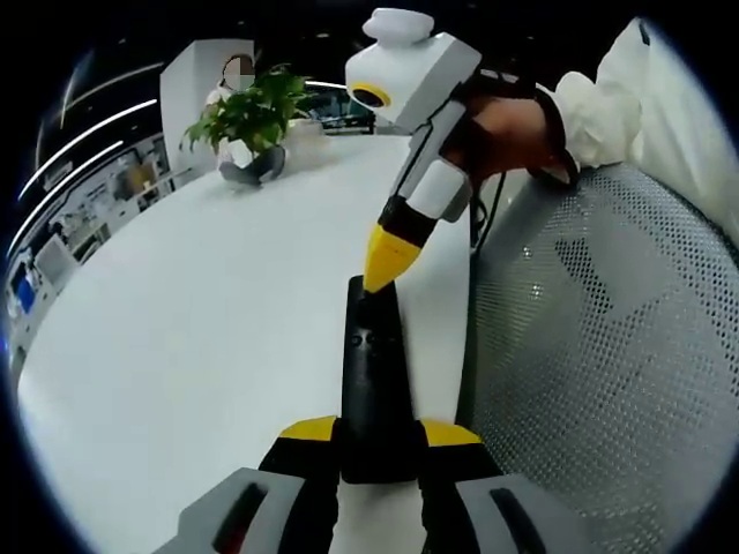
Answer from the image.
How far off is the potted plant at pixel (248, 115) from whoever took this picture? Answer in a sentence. The range from the camera to the potted plant at pixel (248, 115) is 0.408 meters.
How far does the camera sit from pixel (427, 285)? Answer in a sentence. The camera depth at pixel (427, 285) is 0.212 meters.
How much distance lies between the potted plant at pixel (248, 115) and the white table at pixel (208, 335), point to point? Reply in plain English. Straight-line distance, the potted plant at pixel (248, 115) to the white table at pixel (208, 335): 0.558 meters.
